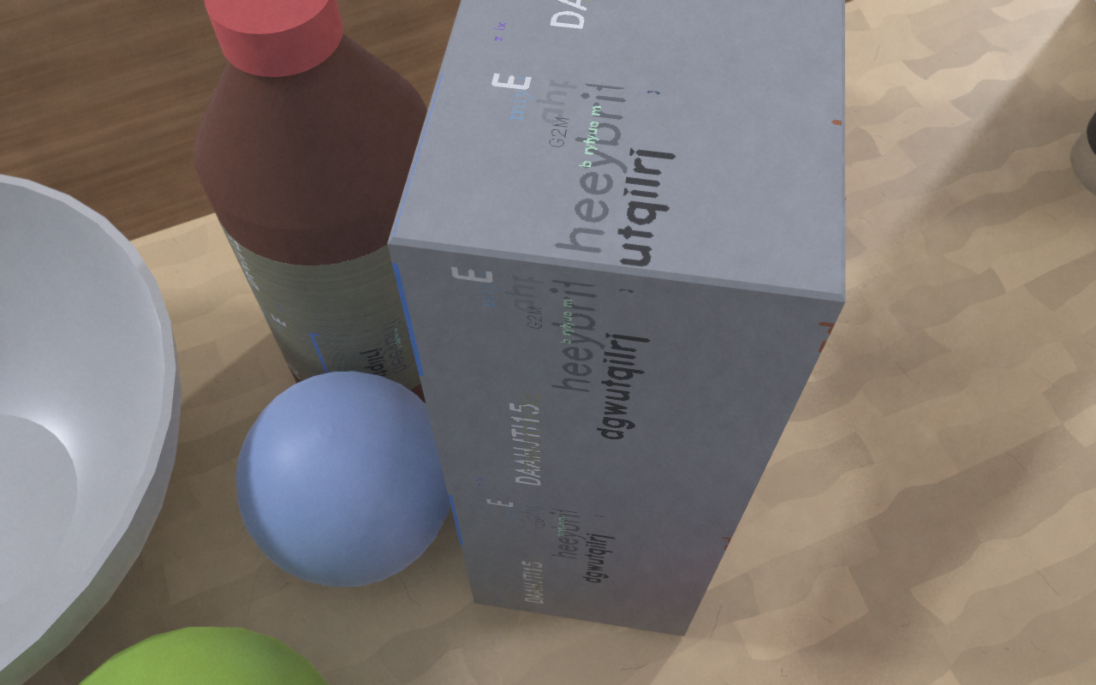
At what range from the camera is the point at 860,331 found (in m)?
0.366

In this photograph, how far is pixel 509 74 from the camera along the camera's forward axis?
0.162 meters

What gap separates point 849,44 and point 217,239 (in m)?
0.298

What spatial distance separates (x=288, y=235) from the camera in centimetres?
25.3

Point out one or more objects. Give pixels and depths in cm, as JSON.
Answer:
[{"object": "bottle", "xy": [312, 182], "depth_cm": 24.5}]

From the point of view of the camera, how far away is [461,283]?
15.1cm

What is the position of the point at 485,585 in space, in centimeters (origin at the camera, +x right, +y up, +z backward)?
(-1.9, -7.4, -29.3)

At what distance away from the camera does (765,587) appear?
31.6 cm

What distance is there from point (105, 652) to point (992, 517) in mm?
297

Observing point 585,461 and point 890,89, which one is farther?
point 890,89

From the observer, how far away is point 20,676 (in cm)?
24.5

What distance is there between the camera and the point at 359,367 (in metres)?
0.314

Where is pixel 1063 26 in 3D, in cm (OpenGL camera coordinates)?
(24.5, 15.0, -45.3)

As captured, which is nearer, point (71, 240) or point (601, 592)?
point (601, 592)

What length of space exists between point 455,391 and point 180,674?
0.370 feet

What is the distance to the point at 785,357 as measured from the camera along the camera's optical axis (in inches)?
6.09

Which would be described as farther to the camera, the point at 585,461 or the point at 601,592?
the point at 601,592

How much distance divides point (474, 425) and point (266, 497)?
0.103 m
